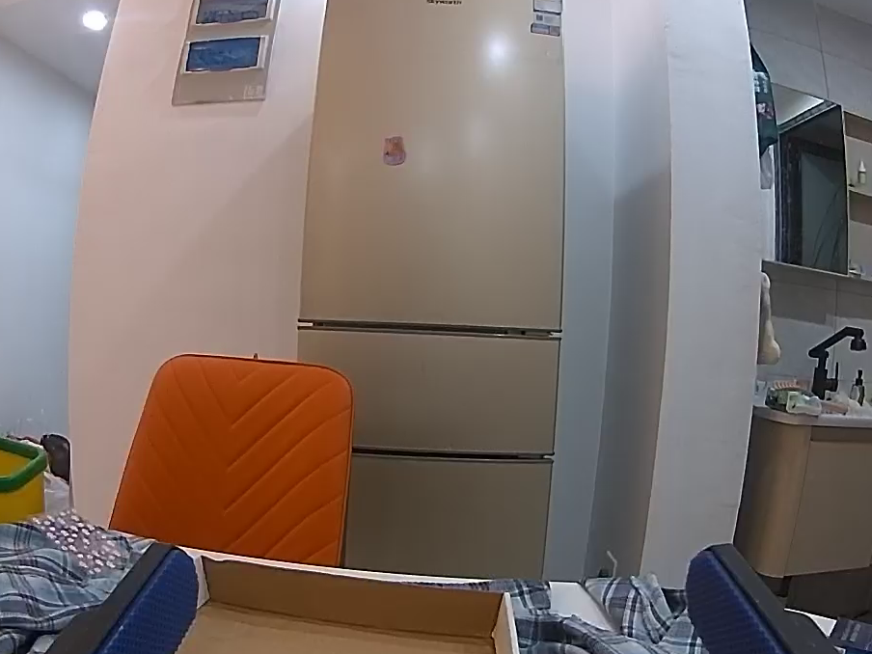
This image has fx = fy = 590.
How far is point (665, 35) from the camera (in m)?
1.165
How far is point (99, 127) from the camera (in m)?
1.591
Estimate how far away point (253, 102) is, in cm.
159.2
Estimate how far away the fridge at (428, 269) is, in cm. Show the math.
Physical span ≈ 50.5 cm
Opposite edges: (303, 263), (561, 277)
Span in pixels = √((561 − 303)² + (277 − 263)²) = 258 px
Distance from the camera = focal length × physical span ÷ span in pixels = 590 × 50.5 ÷ 258 = 115.5 cm
